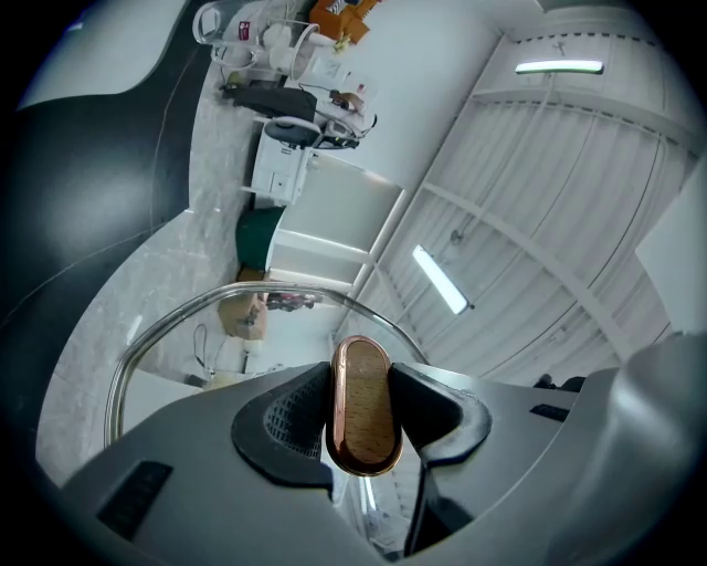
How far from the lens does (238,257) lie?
241.9 centimetres

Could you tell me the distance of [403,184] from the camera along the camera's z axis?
9.145 feet

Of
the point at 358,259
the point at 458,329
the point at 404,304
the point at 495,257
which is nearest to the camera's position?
the point at 495,257

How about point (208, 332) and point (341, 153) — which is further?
point (341, 153)

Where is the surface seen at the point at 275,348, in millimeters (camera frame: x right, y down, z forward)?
(-2261, 1830, 4086)

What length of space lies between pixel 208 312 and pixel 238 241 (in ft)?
3.743

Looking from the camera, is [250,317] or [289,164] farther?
[250,317]

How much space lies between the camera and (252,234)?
7.118 ft

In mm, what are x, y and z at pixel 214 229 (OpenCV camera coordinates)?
(-1596, -575, 1476)

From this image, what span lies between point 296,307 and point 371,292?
1.948 m

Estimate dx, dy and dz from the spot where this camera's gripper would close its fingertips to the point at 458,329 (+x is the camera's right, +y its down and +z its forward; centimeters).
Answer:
(120.8, 54.2, 172.0)

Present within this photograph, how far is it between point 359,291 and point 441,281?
2617 millimetres

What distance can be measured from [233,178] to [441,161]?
3.112 meters

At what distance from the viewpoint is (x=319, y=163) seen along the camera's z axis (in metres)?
2.348

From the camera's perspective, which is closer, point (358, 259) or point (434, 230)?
point (434, 230)

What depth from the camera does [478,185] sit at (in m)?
1.798

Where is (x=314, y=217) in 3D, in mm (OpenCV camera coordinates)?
(-840, -1201, 2966)

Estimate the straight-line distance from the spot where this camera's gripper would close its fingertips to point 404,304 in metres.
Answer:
2.927

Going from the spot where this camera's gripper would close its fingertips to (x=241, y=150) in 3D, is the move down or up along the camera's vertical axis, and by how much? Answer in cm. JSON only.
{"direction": "up", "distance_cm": 156.9}

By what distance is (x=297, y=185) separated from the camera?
202.1 centimetres

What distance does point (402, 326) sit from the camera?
2565mm

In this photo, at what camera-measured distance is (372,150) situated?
2.318 m

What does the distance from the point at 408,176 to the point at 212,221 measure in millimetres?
3044

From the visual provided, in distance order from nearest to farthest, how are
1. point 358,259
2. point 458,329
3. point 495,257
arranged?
point 495,257, point 458,329, point 358,259

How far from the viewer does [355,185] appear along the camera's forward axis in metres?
2.712

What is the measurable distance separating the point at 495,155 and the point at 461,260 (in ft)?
5.064

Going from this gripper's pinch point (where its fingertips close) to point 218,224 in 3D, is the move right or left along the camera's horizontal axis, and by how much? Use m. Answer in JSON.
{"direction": "left", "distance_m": 1.609}
